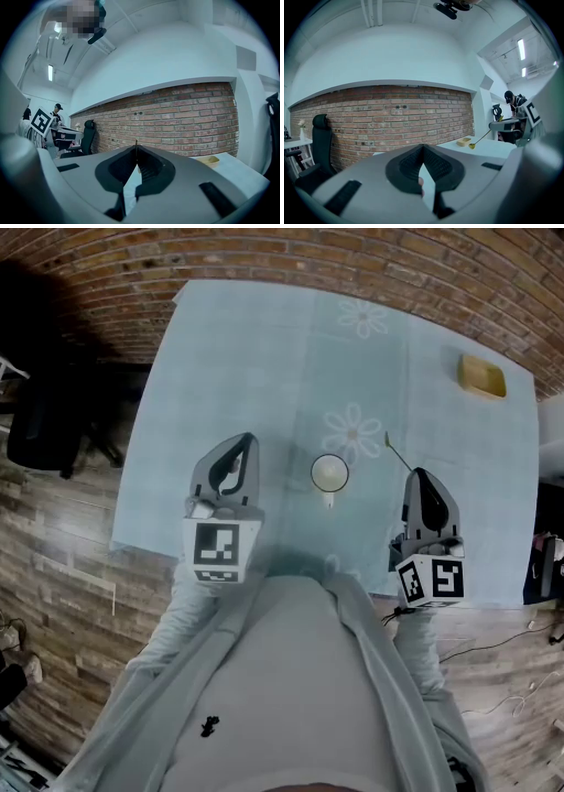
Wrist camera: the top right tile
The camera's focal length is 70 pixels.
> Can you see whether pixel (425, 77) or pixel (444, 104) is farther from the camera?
Pixel (444, 104)
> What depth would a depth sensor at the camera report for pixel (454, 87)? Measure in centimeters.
76.3 cm
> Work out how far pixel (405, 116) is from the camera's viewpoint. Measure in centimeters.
64.0 cm
